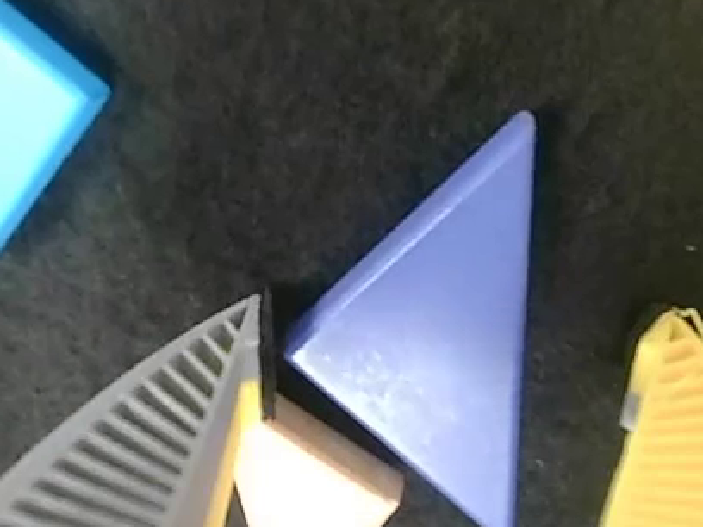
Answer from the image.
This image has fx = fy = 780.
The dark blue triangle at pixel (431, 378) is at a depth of 11.4 cm.
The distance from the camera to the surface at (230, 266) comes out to 11.4 cm.
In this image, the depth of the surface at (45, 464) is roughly 8.9 cm.
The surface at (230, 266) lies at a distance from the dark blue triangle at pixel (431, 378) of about 3.3 cm.
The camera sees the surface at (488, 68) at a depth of 10.1 cm.
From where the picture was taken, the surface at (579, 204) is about 10.8 cm away.
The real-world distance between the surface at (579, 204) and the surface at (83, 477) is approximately 7.2 cm.
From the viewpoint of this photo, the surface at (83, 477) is 8.9 cm away.
